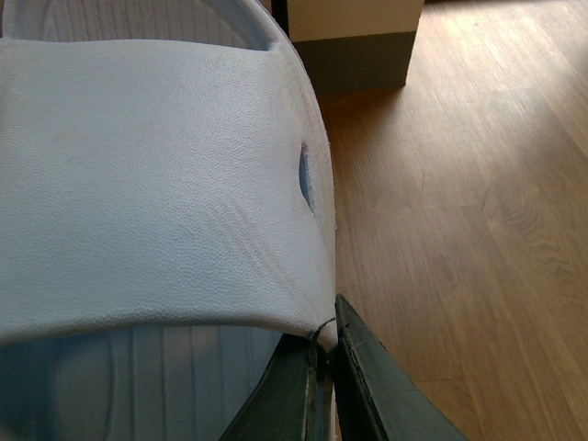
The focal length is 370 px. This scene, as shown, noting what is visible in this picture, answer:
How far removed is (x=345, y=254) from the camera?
56.8 centimetres

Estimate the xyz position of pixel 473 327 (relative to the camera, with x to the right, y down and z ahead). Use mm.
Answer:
(244, 140, 495)

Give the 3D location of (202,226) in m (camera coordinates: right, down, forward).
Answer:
(-0.017, 0.000, 0.067)

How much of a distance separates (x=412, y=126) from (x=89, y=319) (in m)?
0.754

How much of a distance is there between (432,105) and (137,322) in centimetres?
82.0

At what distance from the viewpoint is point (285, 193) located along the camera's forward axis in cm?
8.2

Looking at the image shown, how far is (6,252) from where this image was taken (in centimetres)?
6.3

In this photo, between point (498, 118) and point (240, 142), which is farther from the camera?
point (498, 118)

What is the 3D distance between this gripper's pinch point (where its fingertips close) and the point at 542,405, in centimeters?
48.3

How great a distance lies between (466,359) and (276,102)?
48.7cm

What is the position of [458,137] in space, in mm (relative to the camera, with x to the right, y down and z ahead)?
(322, -171, 712)

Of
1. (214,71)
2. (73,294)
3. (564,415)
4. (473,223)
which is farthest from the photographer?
(473,223)

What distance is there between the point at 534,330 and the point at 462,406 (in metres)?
0.152

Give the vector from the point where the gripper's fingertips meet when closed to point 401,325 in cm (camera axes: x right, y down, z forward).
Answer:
(13.8, 11.6, 39.9)

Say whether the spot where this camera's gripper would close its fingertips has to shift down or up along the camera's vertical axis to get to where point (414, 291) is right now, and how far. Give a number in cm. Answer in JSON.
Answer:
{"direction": "down", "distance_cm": 7.4}

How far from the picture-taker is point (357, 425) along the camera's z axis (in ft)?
0.227

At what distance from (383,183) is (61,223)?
620 millimetres

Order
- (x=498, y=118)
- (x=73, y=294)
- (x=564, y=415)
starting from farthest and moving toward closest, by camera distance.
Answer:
(x=498, y=118), (x=564, y=415), (x=73, y=294)

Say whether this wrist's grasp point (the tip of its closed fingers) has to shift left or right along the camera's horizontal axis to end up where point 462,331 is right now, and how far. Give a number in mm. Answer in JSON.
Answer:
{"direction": "right", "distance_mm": 220}

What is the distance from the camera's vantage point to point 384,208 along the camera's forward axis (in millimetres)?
616

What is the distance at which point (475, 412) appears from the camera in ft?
1.422

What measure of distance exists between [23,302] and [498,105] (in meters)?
0.889

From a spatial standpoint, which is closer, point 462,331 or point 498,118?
point 462,331

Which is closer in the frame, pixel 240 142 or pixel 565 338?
pixel 240 142

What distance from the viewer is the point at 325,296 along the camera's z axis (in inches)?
3.25

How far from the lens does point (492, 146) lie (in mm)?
694

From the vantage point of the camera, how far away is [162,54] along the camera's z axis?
0.290 ft
